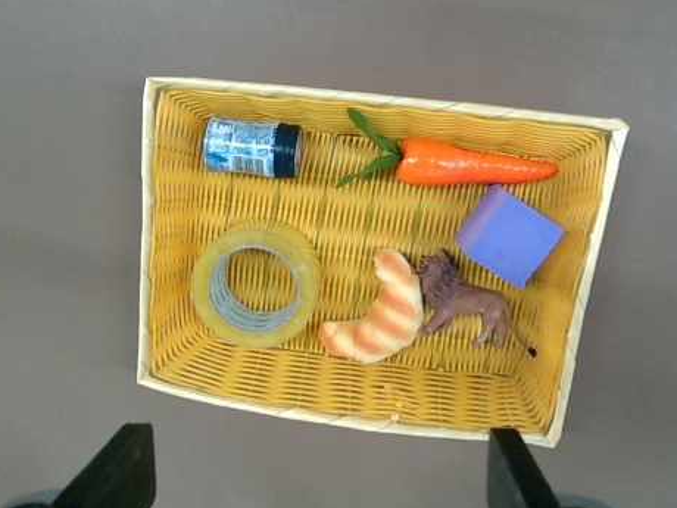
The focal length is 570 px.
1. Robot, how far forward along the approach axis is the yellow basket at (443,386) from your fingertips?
37.0 centimeters
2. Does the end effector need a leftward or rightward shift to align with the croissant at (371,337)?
right
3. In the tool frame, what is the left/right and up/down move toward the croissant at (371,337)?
right 2.1 centimeters, down 7.8 centimeters
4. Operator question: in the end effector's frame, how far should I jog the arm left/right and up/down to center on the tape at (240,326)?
left 9.8 centimeters, down 6.4 centimeters
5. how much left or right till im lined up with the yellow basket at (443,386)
right 9.1 centimeters
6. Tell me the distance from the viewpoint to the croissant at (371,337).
52.5 centimeters
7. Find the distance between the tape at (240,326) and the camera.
51.5 centimeters
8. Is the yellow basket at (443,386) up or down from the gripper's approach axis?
down
